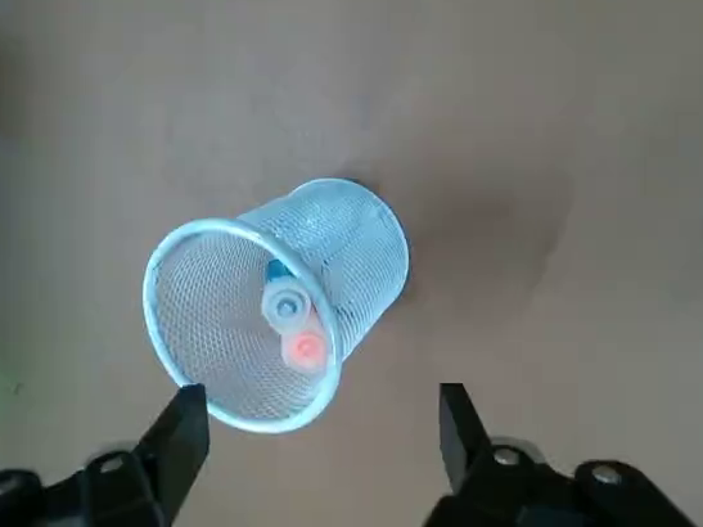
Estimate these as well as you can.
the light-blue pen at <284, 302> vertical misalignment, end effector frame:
Up 2.0 cm
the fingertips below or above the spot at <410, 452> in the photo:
Above
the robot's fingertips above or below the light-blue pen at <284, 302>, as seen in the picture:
Below
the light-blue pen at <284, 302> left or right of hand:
Left
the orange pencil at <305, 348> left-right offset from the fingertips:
Left 1.0 cm
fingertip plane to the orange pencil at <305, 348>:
3.1 cm
